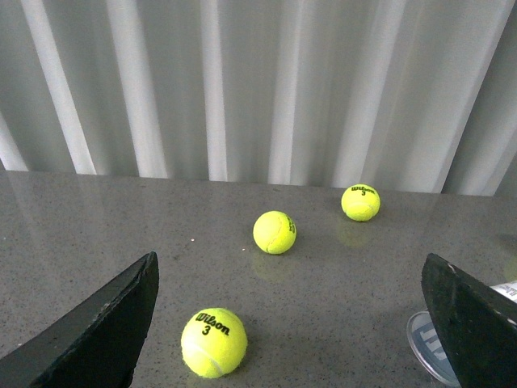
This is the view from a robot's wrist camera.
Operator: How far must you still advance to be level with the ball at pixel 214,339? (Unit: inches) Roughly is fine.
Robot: 5 inches
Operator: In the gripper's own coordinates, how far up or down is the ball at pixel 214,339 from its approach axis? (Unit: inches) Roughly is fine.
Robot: 8 inches down
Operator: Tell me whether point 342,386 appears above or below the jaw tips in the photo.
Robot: below
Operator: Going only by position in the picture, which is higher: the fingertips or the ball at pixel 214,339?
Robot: the fingertips
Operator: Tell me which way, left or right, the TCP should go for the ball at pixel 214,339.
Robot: left
